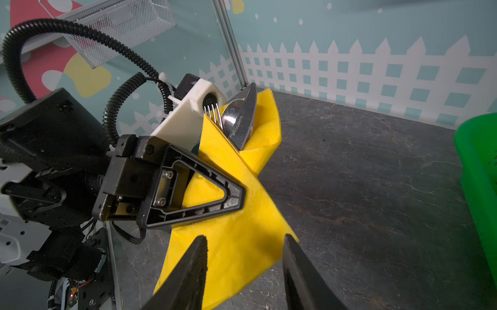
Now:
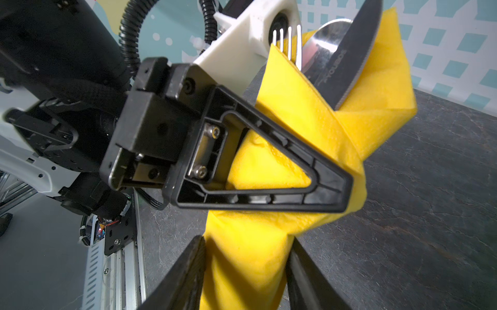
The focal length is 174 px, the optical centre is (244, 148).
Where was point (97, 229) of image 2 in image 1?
[68, 296]
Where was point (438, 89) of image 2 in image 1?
[358, 102]
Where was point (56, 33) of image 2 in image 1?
moved
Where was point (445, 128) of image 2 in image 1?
[366, 131]
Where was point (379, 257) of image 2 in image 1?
[334, 246]
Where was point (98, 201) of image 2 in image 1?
[70, 260]
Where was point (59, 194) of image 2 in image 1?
[27, 259]
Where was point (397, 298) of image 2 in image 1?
[352, 277]
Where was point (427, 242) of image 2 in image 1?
[366, 223]
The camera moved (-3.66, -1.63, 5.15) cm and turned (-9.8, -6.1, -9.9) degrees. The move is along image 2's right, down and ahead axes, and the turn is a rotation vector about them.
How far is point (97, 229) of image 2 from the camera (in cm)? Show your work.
Same point in image 1: (68, 296)
Lens distortion: small, but non-square pixels can throw off triangulation
Estimated depth ≈ 42.5 cm
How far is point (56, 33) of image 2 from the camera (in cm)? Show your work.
Same point in image 1: it moved, so can't triangulate
Estimated depth ≈ 9.8 cm
